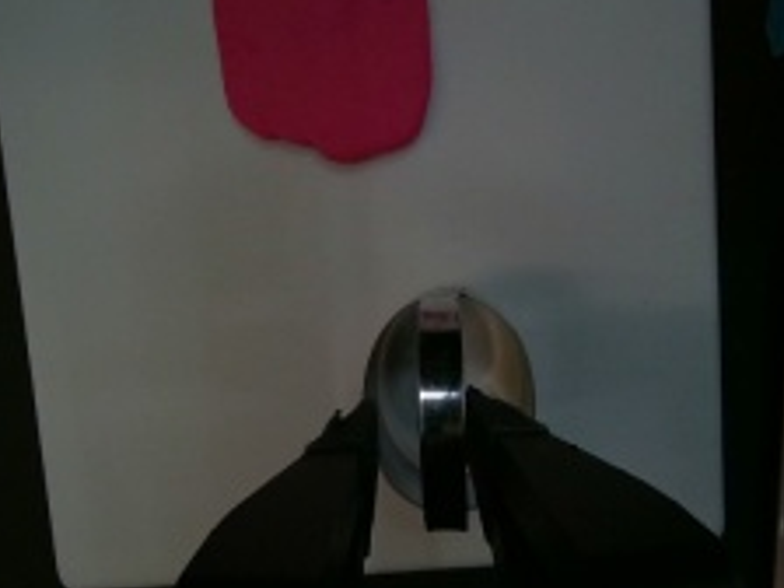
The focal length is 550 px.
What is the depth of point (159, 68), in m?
0.201
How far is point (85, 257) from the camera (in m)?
0.212
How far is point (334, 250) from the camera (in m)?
0.202
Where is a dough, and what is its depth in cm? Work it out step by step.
Pixel: (320, 36)
Opposite edges: (218, 42), (427, 29)
Apparent span = √((427 − 218)² + (42 − 29)²) = 209 px
Physical span ≈ 7.6 cm
Depth = focal length × physical span / apparent span = 550 × 7.6 / 209 = 20.0 cm
